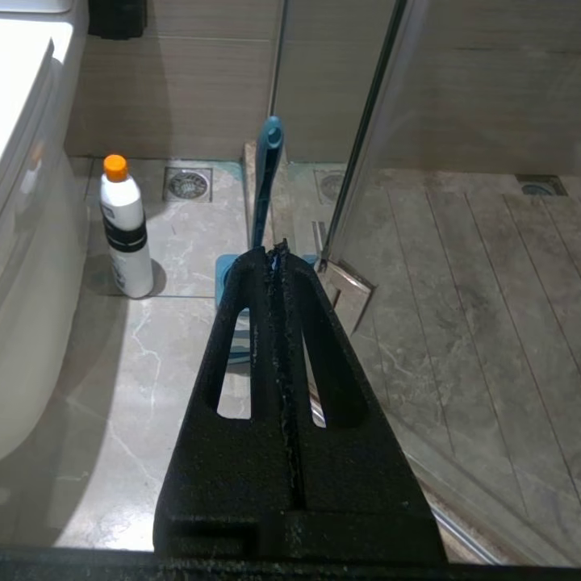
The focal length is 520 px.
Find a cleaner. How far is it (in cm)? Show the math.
Position in the image: (127, 225)
Opposite edges: (104, 229), (145, 222)
Size in the image = √((145 - 104)² + (229 - 222)²) = 42 px
Physical size ≈ 6.1 cm
Depth = focal length · physical size / size in the image = 520 · 6.1 / 42 = 75.5 cm
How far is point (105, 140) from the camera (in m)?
1.069
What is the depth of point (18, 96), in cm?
50.9
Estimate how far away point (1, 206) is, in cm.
46.3
